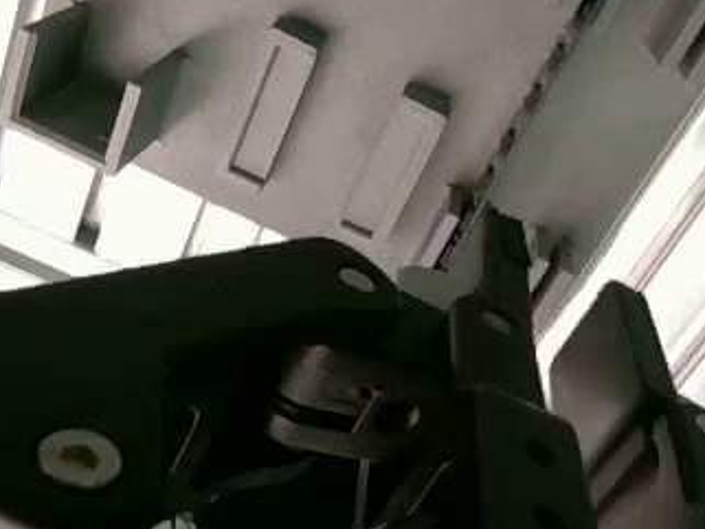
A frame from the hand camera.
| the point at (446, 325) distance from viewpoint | 11.7cm |
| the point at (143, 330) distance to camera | 9.4cm |
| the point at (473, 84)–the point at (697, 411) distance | 19.8cm |
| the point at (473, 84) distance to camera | 30.2cm |
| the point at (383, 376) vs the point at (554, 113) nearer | The point at (383, 376) |
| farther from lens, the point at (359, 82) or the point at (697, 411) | The point at (359, 82) |
